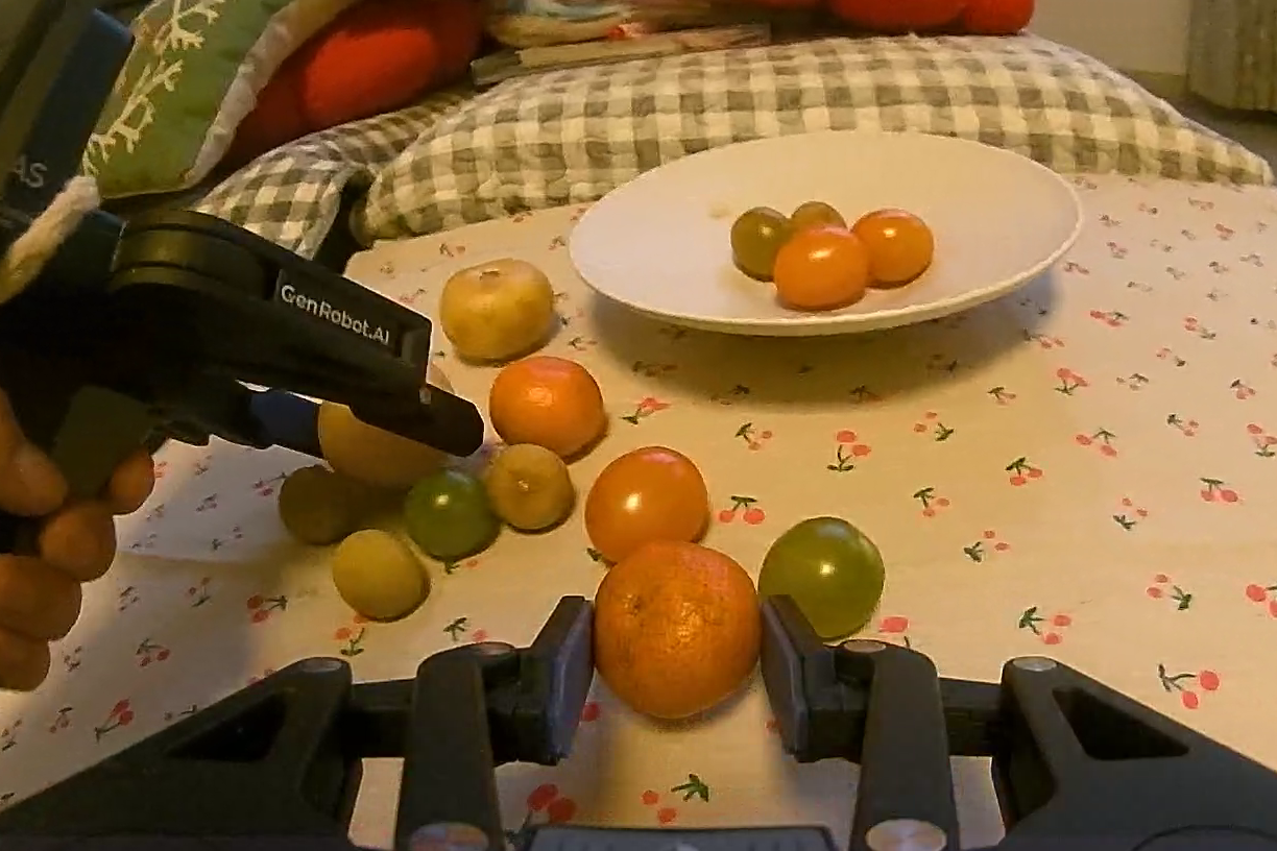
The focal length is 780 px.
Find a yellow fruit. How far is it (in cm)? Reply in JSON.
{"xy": [492, 308], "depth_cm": 31.8}
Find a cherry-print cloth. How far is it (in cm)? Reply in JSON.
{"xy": [1217, 467], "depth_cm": 20.7}
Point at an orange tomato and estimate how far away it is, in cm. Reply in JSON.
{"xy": [898, 242], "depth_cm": 30.1}
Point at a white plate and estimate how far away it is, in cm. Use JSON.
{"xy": [649, 246], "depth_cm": 33.9}
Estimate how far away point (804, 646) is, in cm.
11.4
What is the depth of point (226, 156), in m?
0.528
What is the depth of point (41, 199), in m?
0.116
